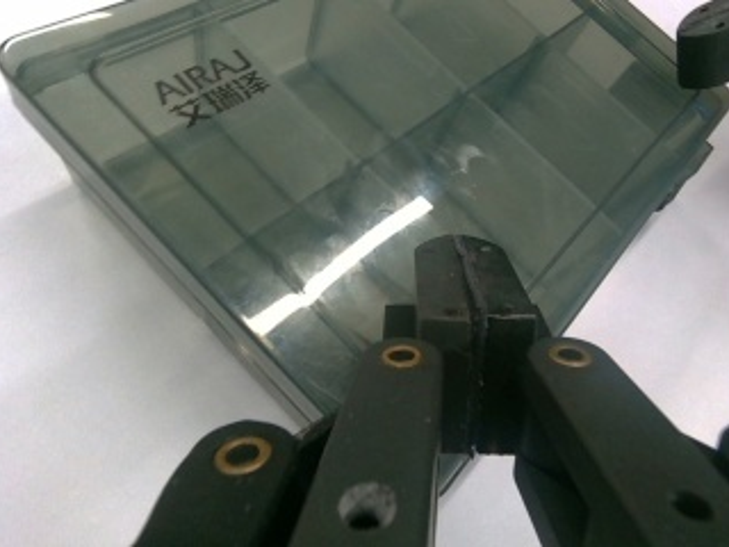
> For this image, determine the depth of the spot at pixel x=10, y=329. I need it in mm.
About 132 millimetres
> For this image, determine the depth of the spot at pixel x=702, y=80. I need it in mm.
About 164 millimetres
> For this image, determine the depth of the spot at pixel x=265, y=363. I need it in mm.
About 105 millimetres
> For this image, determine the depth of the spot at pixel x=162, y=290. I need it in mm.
About 144 millimetres
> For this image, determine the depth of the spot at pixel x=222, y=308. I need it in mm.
About 105 millimetres
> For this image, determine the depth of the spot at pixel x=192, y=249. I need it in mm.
About 109 millimetres
